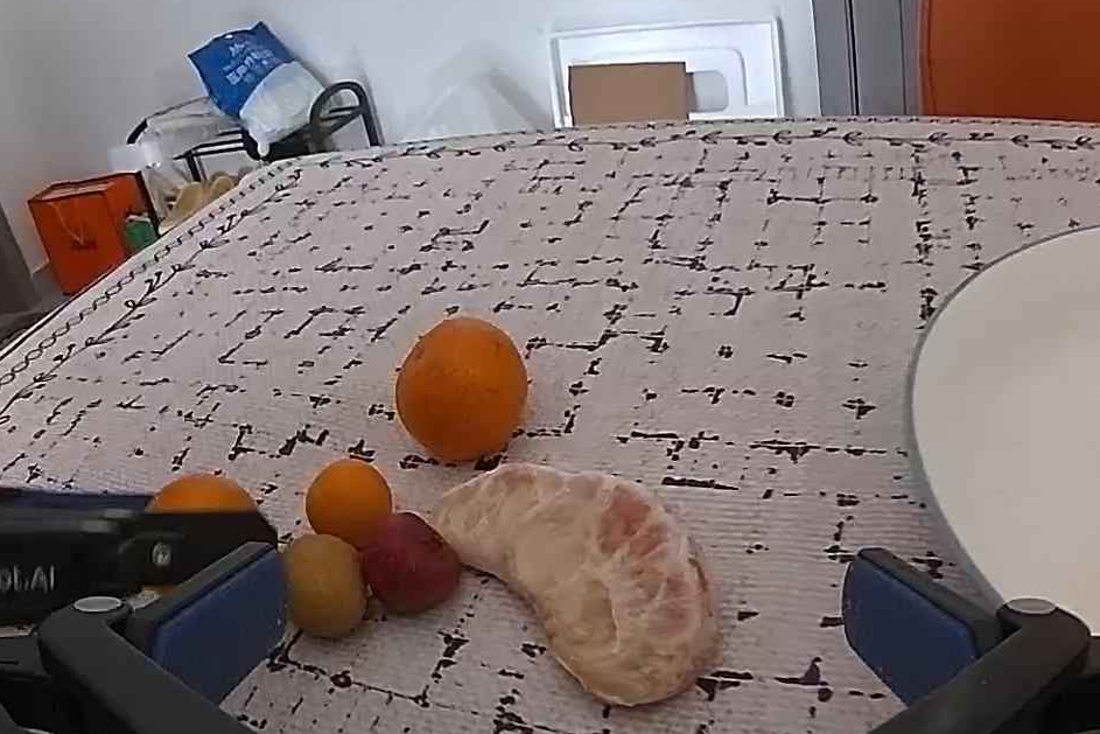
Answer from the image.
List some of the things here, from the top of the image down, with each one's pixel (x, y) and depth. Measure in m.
blue plastic bag: [230, 67], 1.773 m
brown cardboard box: [653, 91], 1.661 m
orange fruit: [461, 392], 0.248 m
orange fruit: [349, 501], 0.228 m
peeled pomelo segment: [619, 592], 0.189 m

